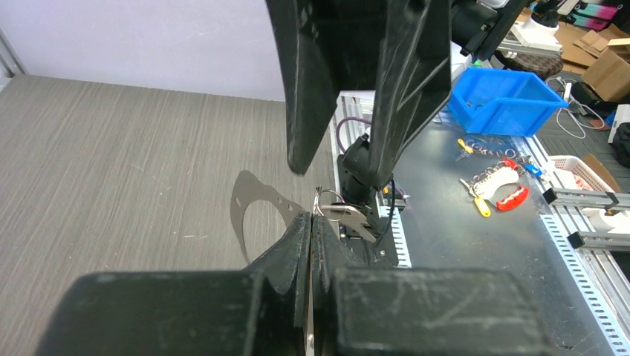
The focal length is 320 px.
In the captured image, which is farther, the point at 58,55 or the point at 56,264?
the point at 58,55

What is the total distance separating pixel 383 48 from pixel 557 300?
674mm

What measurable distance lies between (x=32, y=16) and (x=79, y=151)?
0.304 meters

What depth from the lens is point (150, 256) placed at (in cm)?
51.6

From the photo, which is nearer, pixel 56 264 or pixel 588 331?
pixel 56 264

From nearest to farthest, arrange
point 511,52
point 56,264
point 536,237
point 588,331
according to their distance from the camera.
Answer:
point 56,264, point 588,331, point 536,237, point 511,52

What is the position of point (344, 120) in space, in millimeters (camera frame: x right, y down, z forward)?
(71, -144, 776)

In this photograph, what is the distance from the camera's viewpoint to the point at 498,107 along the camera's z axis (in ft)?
2.517

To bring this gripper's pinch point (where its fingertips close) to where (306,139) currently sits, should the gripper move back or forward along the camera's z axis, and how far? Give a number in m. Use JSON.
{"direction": "forward", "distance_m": 0.026}

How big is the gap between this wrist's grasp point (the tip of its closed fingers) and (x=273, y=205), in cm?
47.3

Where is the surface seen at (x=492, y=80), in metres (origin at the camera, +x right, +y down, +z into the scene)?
(0.488, -0.274, 0.876)

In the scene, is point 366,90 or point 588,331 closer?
point 366,90

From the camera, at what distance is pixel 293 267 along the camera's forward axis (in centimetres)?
8.3

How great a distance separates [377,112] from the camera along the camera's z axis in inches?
5.80

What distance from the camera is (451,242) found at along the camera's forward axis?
0.629 meters

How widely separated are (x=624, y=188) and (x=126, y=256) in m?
2.795

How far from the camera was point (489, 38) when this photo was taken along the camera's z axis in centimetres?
44.6

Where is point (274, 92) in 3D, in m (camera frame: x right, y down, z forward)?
(-0.101, -0.221, 0.807)

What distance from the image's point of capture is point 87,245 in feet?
1.673

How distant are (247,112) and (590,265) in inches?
31.76

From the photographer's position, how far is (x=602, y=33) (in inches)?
143.53

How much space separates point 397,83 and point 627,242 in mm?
845

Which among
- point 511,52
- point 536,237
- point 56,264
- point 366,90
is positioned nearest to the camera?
point 366,90

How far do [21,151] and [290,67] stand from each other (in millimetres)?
684

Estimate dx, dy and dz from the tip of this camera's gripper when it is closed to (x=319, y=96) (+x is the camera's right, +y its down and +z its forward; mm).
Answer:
(5, -66, 37)

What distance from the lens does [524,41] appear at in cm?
117.2

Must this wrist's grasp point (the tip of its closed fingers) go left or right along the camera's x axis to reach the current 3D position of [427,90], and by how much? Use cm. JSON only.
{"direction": "right", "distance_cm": 6.6}
